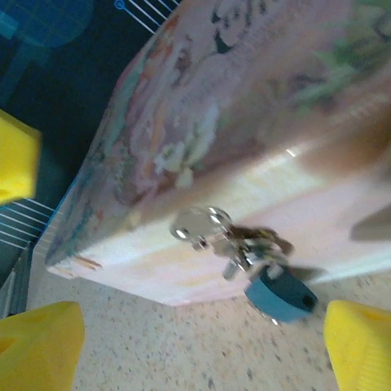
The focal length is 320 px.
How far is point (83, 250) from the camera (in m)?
0.14
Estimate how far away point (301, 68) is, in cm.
7.8
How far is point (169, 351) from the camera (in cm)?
19.8
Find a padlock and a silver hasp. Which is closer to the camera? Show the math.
Padlock: pixel (282, 295), depth ≈ 12.4 cm
Silver hasp: pixel (209, 230), depth ≈ 9.9 cm
Compare the depths: 9.9 < 12.4
Answer: silver hasp
